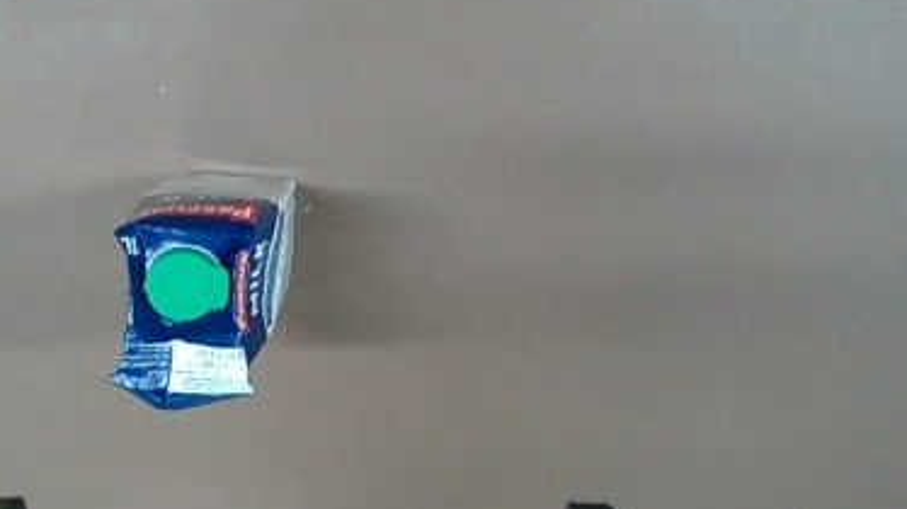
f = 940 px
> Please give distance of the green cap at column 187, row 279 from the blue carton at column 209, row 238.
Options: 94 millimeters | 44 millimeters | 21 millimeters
21 millimeters
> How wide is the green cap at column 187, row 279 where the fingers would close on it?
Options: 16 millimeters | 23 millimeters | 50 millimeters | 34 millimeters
34 millimeters
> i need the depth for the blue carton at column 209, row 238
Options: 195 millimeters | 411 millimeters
411 millimeters
